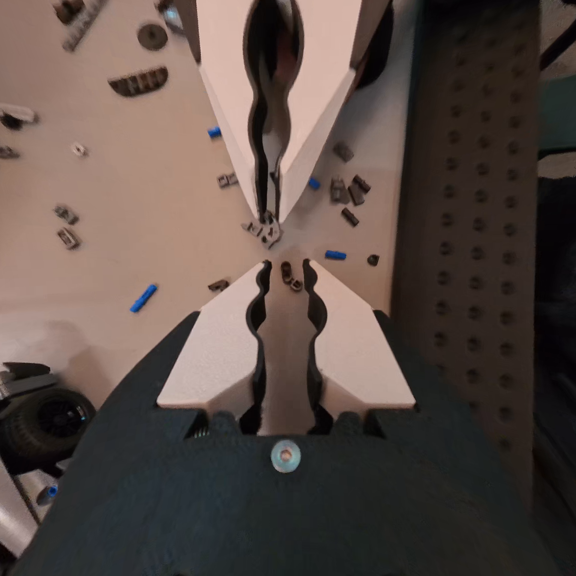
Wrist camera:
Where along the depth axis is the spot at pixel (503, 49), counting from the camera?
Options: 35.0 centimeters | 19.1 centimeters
19.1 centimeters
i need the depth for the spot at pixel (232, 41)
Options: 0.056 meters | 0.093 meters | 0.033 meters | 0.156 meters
0.093 meters
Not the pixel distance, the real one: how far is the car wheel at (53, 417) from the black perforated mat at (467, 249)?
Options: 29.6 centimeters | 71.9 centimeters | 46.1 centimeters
29.6 centimeters
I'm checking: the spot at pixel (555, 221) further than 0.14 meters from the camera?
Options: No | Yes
Yes
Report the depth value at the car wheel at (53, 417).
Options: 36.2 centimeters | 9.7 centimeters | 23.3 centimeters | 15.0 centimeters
15.0 centimeters
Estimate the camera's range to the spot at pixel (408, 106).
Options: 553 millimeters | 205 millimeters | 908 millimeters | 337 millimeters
205 millimeters
